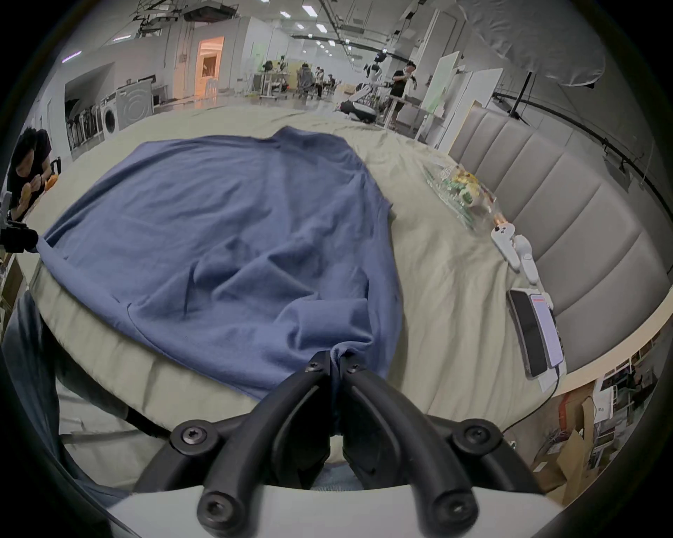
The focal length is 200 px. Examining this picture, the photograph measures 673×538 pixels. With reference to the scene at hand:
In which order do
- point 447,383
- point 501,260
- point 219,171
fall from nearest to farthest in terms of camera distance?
point 447,383
point 219,171
point 501,260

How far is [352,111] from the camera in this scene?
2926mm

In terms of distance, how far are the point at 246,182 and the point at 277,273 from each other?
0.197 metres

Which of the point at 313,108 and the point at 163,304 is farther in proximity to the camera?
the point at 313,108

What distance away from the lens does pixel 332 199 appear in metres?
0.304

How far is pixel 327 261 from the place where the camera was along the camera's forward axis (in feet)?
0.730

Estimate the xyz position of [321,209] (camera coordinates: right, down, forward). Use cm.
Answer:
(-2.2, -8.7, 28.1)

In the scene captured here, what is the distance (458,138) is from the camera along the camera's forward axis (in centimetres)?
75.5

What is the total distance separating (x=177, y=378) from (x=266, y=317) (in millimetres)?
98

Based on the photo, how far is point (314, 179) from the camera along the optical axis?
0.329m

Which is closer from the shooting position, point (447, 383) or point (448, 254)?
point (447, 383)

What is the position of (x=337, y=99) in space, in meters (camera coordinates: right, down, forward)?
(0.016, -5.178, 4.615)

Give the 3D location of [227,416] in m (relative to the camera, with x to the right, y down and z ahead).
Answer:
(-0.082, 0.110, 0.107)

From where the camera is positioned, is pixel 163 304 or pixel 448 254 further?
pixel 448 254

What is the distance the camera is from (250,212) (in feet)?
0.795

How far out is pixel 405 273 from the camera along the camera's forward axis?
0.788 feet

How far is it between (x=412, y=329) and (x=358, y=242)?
0.125 meters

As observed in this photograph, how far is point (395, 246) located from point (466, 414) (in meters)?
0.230

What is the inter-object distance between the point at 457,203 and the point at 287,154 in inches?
15.79

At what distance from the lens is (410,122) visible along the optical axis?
3.881m

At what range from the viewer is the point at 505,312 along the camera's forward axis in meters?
0.240

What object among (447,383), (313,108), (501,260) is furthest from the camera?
(313,108)

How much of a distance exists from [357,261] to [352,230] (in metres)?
0.055
